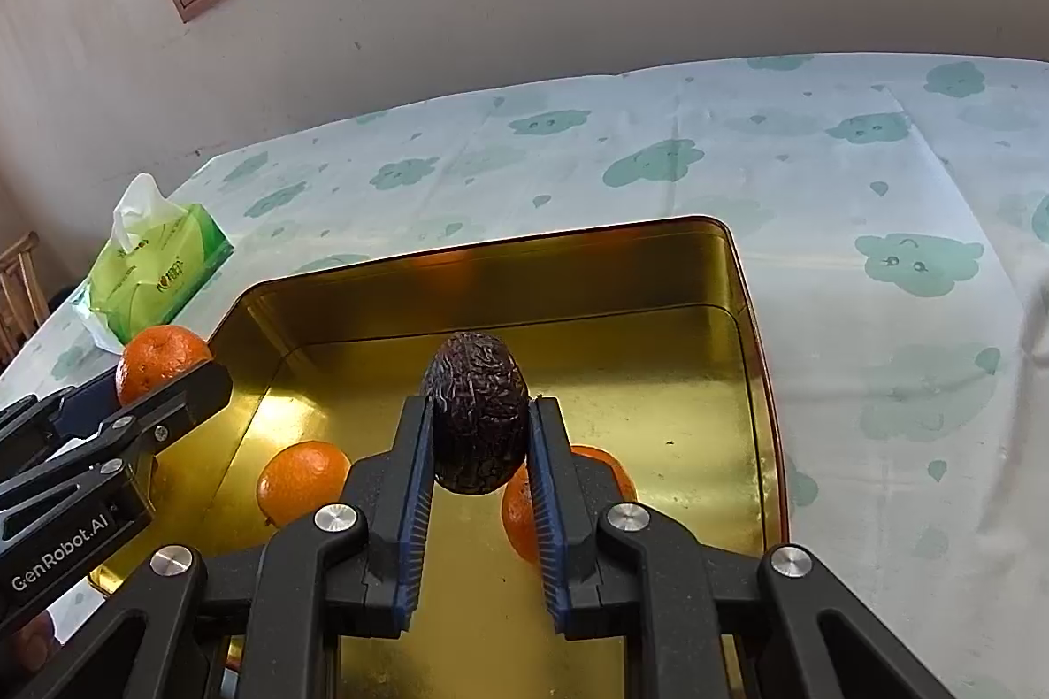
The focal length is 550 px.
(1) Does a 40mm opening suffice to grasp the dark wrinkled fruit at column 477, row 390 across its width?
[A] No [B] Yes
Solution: [B] Yes
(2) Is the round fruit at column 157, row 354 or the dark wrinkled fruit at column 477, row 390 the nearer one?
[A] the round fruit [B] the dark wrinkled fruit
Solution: [B] the dark wrinkled fruit
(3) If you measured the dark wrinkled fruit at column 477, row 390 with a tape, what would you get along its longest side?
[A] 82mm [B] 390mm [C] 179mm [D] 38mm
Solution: [D] 38mm
